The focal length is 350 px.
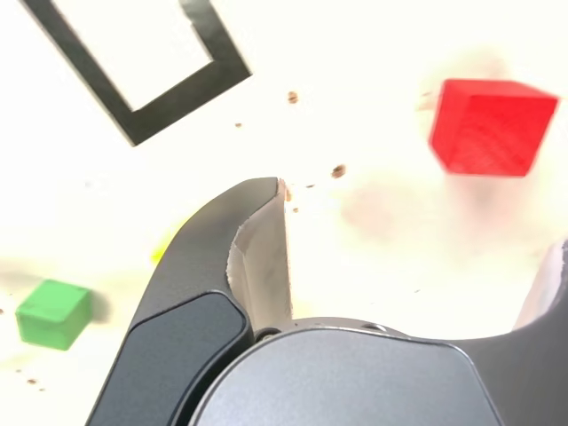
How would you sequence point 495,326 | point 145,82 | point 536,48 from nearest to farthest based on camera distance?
point 536,48 < point 145,82 < point 495,326

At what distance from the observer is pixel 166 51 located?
0.659 feet

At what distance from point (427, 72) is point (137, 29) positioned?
0.545ft

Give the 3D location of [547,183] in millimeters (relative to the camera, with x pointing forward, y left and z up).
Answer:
(216, -167, 19)

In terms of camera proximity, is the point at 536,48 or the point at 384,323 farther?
the point at 384,323

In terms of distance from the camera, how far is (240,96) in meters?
0.210

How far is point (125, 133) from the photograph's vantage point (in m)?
0.230

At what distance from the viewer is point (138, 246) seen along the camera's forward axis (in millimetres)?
279

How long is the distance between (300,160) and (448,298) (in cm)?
16.3

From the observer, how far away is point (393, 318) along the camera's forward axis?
288 mm

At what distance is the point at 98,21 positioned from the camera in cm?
19.6

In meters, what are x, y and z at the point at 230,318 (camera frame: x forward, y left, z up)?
(0.069, 0.010, -0.021)

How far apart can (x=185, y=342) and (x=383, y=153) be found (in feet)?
0.604

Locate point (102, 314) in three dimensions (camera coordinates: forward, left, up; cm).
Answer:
(32.7, 17.0, -9.6)

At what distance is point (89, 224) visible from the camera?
273mm

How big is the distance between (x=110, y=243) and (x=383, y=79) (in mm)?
237

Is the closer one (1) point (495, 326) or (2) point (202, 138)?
(2) point (202, 138)

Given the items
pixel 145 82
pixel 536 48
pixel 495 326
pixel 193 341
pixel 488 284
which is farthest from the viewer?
pixel 495 326

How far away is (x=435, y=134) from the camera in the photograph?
0.200m

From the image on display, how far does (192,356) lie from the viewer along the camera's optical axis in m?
0.063

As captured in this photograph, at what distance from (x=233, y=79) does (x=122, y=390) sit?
0.182 m

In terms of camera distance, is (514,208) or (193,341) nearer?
(193,341)
